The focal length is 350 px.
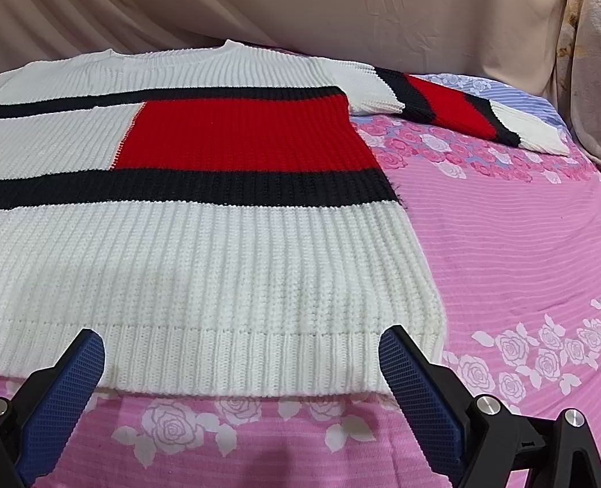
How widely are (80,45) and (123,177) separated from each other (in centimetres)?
52.8

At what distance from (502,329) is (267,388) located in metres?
0.165

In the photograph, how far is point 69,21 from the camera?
467 mm

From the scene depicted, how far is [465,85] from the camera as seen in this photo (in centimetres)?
53.2

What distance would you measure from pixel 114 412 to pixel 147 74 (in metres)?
0.421

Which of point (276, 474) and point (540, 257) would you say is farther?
point (540, 257)

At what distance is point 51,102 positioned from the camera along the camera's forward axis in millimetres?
330

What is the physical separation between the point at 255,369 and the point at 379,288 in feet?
0.265

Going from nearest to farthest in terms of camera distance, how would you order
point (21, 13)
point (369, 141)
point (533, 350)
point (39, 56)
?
1. point (533, 350)
2. point (369, 141)
3. point (21, 13)
4. point (39, 56)

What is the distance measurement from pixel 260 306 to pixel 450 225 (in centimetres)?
17.9

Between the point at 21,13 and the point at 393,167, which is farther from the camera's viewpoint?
the point at 21,13

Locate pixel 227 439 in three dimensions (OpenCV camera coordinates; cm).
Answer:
(-2.9, 8.7, 13.9)

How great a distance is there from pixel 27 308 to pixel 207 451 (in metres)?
0.121

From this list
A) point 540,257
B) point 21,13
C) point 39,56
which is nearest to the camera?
point 540,257

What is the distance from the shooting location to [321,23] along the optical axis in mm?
529

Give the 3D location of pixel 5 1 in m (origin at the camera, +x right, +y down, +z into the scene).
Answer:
(-0.545, -0.477, 0.380)

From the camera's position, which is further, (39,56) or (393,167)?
(39,56)

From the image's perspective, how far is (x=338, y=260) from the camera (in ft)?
0.669

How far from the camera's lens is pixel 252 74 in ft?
1.390

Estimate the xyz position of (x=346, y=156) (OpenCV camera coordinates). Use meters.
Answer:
(0.039, -0.072, 0.287)

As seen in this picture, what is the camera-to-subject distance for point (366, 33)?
547 millimetres

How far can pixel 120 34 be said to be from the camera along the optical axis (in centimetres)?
52.0

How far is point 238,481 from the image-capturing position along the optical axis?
12.6 cm
